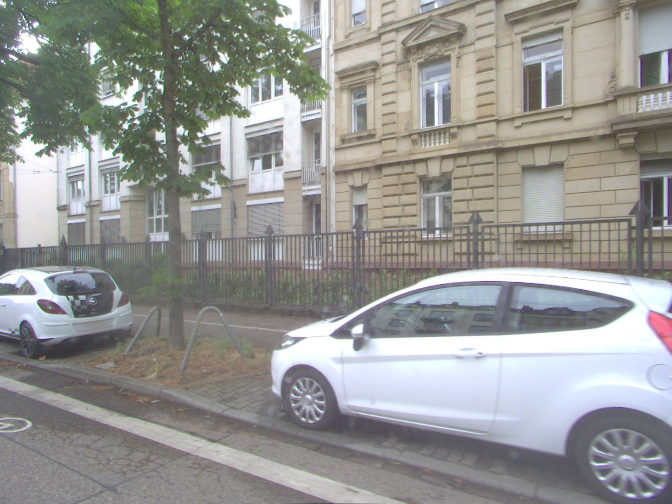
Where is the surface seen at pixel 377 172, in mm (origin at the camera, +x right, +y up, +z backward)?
(1567, 2852, -15477)

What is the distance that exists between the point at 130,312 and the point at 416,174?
10.2 metres

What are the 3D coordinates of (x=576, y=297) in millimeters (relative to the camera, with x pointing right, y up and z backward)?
(1721, -311, -2959)

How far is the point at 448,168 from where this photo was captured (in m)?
13.9

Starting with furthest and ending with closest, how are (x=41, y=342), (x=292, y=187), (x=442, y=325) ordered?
(x=292, y=187)
(x=41, y=342)
(x=442, y=325)

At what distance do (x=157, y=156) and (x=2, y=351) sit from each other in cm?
463

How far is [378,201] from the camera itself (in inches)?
608

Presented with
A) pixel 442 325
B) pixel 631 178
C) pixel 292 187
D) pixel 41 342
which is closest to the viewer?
pixel 442 325

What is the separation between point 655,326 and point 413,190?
478 inches

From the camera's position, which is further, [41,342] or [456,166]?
[456,166]

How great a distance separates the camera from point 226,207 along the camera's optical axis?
19464 mm

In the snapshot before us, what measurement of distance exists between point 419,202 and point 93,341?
10.6 m

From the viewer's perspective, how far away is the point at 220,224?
19.8 m

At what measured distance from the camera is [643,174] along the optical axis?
38.0 feet

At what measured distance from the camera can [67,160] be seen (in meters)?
27.0

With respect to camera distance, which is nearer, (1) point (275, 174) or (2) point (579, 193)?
(2) point (579, 193)

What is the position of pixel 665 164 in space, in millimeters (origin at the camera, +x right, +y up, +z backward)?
(9004, 2315, -11406)

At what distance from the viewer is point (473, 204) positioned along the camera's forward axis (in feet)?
44.2

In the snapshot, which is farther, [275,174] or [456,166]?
[275,174]

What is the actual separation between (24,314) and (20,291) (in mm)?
487

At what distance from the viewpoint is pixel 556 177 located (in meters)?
12.6

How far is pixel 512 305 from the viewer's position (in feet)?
10.2

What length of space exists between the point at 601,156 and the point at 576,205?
1.44 meters
